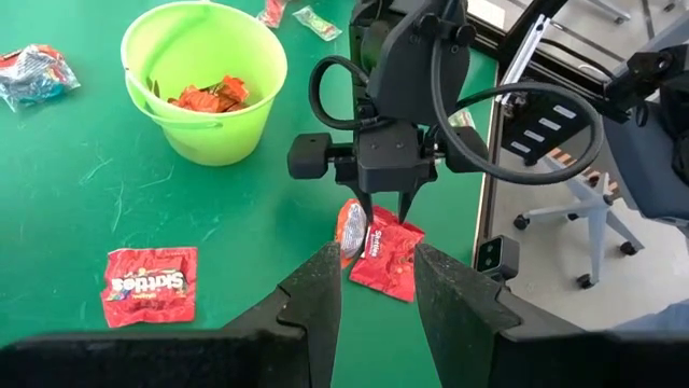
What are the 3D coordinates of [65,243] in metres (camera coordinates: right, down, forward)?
(-0.269, 0.043, 0.328)

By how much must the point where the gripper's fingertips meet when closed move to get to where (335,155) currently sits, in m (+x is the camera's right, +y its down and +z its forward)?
(-0.022, -0.060, 0.237)

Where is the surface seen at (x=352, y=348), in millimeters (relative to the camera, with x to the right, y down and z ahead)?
(5, 156, 359)

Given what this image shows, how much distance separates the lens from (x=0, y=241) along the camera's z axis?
314mm

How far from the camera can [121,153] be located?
38.0 cm

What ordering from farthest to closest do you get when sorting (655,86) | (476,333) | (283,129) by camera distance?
(655,86)
(283,129)
(476,333)

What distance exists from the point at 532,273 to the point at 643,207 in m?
0.477

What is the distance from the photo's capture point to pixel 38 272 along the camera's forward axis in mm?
311

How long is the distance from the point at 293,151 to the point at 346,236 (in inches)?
4.55

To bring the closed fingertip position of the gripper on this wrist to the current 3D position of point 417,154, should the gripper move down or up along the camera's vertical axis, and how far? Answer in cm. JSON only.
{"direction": "up", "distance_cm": 5.2}

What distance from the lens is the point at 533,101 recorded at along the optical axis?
27.24 inches

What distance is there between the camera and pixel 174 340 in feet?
0.115

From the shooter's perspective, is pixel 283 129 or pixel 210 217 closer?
pixel 210 217

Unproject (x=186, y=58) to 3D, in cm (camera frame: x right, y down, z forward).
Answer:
(-18.1, -15.6, 38.9)

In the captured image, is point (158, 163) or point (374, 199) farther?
point (374, 199)

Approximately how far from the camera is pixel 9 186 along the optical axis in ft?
1.099

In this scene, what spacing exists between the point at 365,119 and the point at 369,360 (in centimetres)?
24.3

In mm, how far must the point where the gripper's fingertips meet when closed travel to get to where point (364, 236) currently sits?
298

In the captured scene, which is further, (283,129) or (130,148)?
(283,129)

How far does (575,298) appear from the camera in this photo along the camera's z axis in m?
1.482

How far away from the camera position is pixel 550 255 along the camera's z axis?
1.542m

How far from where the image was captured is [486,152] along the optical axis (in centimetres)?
31.1

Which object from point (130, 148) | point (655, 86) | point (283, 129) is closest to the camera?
point (130, 148)

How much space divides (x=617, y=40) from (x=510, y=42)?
110.38 inches

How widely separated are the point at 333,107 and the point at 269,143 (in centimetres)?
11.3

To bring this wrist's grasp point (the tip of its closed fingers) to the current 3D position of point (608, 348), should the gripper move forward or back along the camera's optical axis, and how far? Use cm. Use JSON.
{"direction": "back", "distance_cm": 7.3}

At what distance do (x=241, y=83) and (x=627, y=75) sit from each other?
70.0 cm
